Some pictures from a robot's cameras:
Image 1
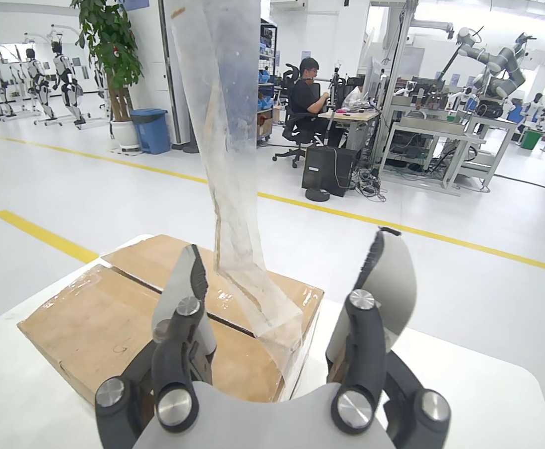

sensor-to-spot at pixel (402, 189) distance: 2.70 meters
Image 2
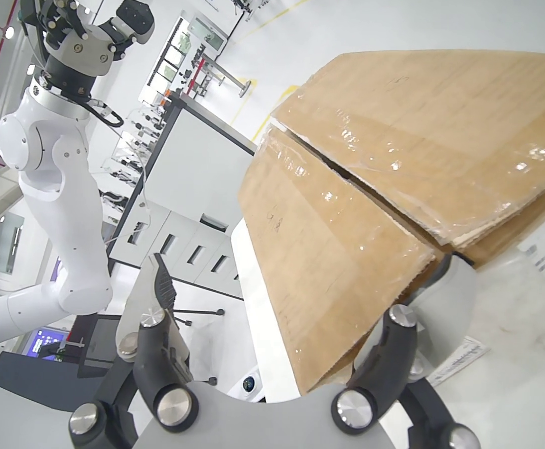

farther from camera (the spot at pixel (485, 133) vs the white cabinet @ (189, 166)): the white cabinet @ (189, 166)
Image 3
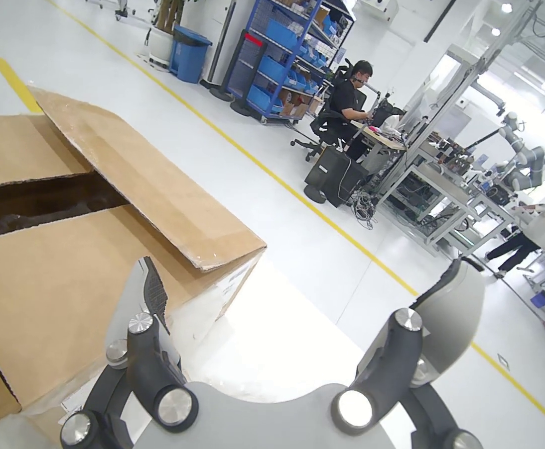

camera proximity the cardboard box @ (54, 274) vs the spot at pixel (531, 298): the cardboard box @ (54, 274)
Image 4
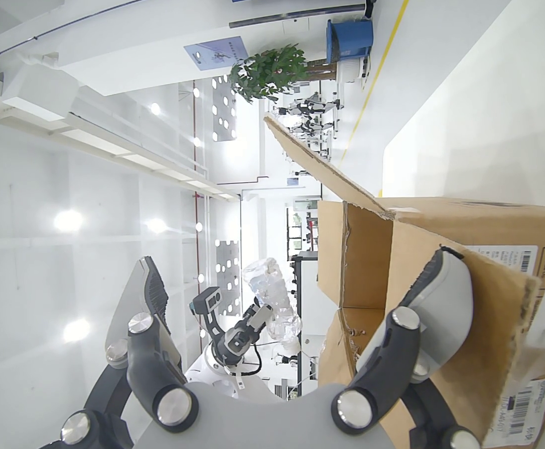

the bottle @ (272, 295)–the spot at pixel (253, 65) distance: 2.68 meters
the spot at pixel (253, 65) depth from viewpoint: 2.46 meters
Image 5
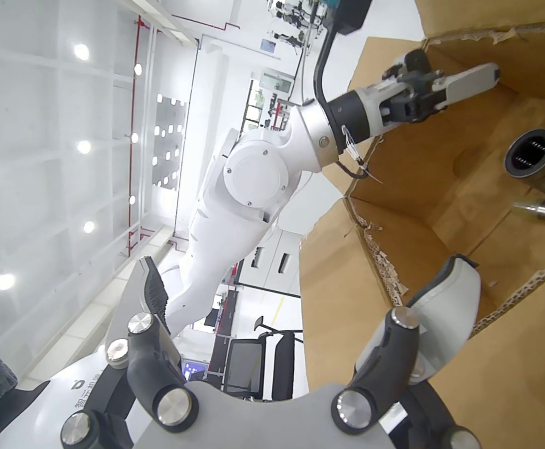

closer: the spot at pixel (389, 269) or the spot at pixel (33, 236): the spot at pixel (389, 269)
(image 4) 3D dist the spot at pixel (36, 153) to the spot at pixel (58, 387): 3.16 meters
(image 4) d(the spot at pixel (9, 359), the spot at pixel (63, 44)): 3.72 meters
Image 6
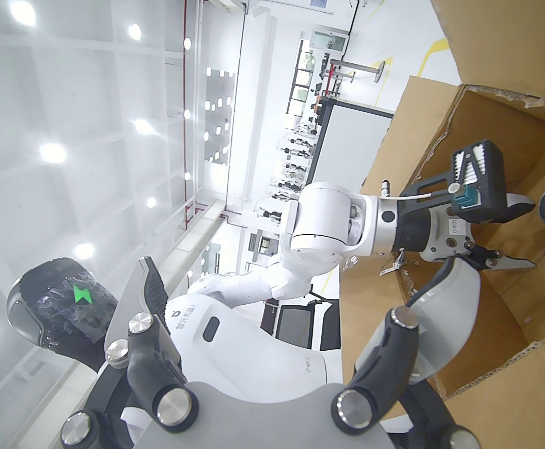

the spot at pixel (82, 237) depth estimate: 3.74 meters
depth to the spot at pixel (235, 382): 0.43 meters
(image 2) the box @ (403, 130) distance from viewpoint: 0.16 meters
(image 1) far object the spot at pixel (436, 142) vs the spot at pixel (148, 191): the spot at pixel (436, 142)
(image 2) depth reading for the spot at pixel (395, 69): 0.20 meters
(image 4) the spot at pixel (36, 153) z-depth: 3.05 meters
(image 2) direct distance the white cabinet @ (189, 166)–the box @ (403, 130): 0.86 meters
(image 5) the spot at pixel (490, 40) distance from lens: 0.20 meters
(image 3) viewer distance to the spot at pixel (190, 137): 2.15 meters
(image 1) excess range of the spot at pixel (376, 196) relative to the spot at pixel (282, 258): 0.88 meters
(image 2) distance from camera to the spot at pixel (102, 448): 0.06 meters
